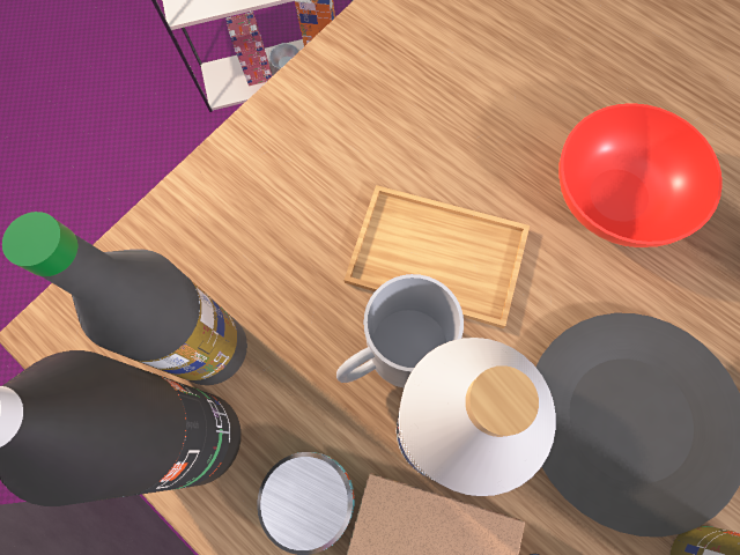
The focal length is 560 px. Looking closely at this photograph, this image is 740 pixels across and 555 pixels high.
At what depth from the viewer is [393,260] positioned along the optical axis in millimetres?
592

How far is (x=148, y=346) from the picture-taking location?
38.6cm

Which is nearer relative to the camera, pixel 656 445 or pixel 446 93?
pixel 656 445

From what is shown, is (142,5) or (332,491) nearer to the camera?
(332,491)

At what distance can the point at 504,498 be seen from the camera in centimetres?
52.0

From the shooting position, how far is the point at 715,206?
54.0cm

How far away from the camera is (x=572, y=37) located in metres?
0.68

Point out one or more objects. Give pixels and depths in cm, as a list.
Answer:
- can (305,503): 49.2 cm
- bottle (132,301): 35.8 cm
- bowl (639,176): 61.1 cm

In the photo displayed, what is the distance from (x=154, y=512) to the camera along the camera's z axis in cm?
126.2

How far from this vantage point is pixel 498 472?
0.29 m

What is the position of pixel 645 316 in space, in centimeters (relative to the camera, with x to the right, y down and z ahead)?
(27.2, 3.8, 55.1)

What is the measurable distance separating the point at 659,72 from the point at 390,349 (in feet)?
1.50

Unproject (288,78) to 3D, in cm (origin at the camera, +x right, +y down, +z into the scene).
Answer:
(-9.8, -23.9, 67.1)

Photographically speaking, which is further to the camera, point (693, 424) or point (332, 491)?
point (693, 424)

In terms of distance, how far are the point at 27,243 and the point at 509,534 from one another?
1.406 feet

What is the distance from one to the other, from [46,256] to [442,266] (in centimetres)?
38.8

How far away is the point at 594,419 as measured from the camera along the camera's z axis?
1.755ft

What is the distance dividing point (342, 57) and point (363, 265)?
26.9 centimetres
